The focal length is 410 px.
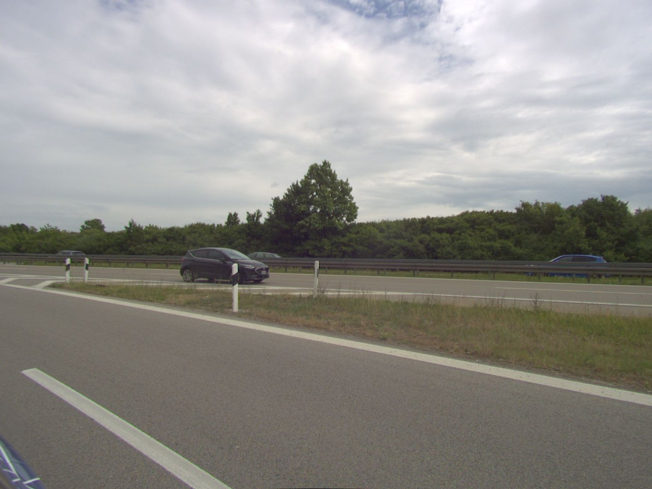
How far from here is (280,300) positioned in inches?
422

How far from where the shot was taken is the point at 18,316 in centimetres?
911

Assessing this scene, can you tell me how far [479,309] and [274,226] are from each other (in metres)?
40.0

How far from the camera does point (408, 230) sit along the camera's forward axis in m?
43.7

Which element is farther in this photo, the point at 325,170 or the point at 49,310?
the point at 325,170

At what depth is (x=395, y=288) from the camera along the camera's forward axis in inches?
603

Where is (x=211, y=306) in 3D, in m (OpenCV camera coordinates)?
(-2.86, 1.49, 10.09)

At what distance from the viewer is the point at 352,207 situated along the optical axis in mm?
47621

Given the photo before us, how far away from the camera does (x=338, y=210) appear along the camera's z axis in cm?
5278

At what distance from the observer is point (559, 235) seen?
124 feet

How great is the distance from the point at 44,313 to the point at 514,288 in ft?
50.2

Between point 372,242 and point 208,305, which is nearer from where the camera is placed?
point 208,305

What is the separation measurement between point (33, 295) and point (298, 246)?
34908mm

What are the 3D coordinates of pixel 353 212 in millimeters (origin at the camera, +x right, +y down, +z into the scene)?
(3151, -3680, 47863)

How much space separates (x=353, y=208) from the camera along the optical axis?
156 feet

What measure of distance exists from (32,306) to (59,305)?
0.63m

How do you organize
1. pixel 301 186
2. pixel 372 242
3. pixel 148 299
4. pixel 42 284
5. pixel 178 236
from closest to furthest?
pixel 148 299 → pixel 42 284 → pixel 372 242 → pixel 301 186 → pixel 178 236

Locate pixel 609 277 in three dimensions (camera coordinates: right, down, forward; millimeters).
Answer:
(15349, 1719, 22246)

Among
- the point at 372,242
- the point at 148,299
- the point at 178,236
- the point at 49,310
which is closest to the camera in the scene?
the point at 49,310

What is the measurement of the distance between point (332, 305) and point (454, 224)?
34489 mm

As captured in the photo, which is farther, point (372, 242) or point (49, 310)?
point (372, 242)

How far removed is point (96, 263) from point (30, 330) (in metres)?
31.7

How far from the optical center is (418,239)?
40.5 metres
